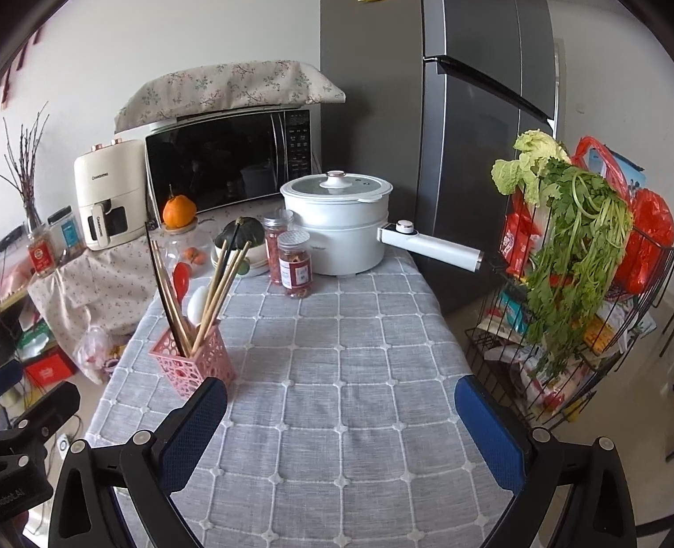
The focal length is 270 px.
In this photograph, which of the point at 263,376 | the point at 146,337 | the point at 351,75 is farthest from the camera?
the point at 351,75

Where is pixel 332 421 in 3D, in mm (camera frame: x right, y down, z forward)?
(-7, 177, 294)

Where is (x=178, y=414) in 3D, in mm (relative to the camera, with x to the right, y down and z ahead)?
(-55, 46, 72)

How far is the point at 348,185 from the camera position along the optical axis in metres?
0.54

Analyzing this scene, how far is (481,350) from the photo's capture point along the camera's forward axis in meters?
0.51

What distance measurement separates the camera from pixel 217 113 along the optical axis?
546 millimetres

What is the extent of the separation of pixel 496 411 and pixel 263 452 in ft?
0.91

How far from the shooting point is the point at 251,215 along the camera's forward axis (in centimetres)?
75.9

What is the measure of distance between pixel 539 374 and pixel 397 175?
1.937 feet

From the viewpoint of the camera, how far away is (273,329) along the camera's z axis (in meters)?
0.44

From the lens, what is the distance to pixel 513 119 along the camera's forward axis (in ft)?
2.08

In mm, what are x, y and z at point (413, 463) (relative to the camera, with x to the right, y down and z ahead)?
(84, 205, 237)

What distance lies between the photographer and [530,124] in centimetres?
69.0

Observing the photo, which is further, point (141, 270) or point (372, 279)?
point (141, 270)

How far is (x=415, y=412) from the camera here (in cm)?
29.8

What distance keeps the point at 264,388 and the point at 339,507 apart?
18.7cm

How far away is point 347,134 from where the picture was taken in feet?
2.75

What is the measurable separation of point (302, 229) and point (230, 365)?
28.0 centimetres

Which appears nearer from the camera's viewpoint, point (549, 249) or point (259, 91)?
point (549, 249)

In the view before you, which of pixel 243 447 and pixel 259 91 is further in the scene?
pixel 259 91

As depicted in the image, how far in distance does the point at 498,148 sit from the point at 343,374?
0.76 metres

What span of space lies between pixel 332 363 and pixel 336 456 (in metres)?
0.14

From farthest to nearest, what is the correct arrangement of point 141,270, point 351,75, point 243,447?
1. point 351,75
2. point 141,270
3. point 243,447
